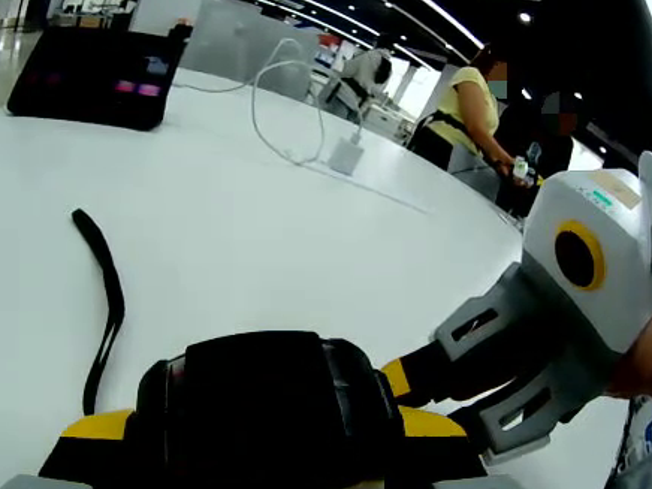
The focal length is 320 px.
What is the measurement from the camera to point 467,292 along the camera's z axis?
401 millimetres

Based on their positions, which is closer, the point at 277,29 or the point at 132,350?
the point at 132,350

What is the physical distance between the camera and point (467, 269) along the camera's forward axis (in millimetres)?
473

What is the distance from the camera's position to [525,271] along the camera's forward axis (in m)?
0.141

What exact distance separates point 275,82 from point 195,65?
0.292 metres

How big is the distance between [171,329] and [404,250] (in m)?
0.308

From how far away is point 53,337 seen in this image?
4.60 inches

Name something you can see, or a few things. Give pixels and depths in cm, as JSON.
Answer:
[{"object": "tape measure", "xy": [254, 370], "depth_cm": 7.6}]

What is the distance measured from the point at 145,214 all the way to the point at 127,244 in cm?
4.3

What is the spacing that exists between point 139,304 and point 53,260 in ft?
0.239

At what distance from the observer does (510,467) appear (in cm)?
18.6

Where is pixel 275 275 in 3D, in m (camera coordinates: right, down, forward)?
(-0.039, 0.024, 0.244)

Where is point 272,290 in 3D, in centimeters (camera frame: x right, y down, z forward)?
(-3.9, 3.4, 22.9)

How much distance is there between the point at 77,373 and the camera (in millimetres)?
111

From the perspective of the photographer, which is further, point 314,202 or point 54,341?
point 314,202

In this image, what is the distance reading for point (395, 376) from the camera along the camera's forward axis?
0.150m

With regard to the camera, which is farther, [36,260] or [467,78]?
[467,78]

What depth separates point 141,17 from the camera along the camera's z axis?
2986 mm
